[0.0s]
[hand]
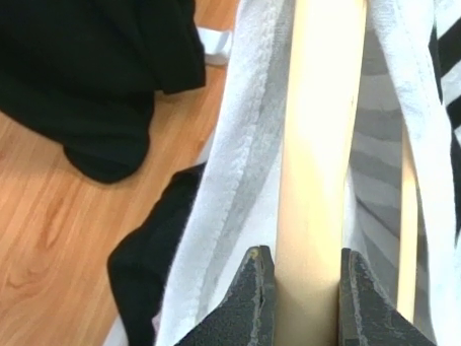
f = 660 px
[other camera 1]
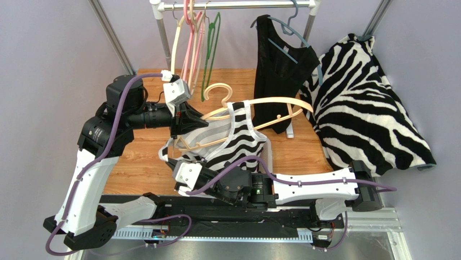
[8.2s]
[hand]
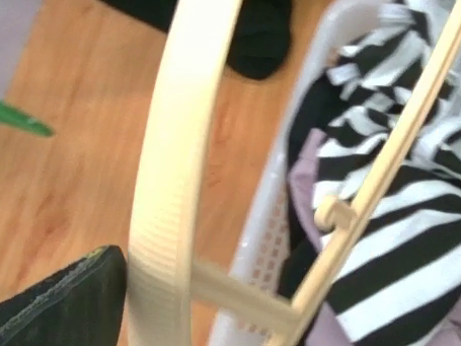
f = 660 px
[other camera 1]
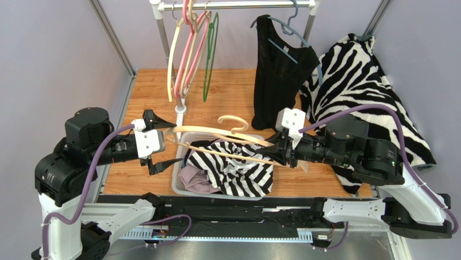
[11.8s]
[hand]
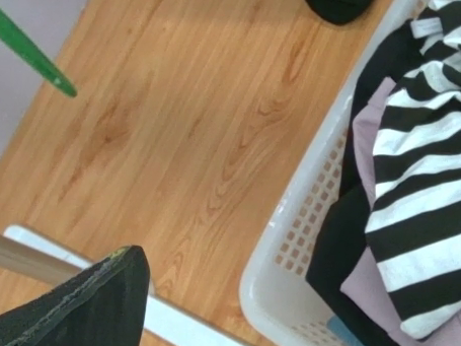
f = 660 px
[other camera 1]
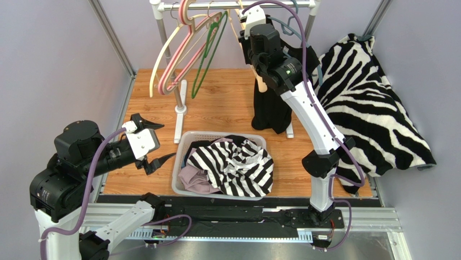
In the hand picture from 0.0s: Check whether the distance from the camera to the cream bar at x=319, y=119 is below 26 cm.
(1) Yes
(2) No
(1)
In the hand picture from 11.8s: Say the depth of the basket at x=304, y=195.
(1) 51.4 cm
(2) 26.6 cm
(1)
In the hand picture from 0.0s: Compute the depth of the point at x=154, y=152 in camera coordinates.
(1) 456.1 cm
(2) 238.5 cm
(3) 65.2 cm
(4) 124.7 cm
(3)
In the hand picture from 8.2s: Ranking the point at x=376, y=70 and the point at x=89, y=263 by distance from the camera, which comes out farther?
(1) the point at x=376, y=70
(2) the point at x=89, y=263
(1)
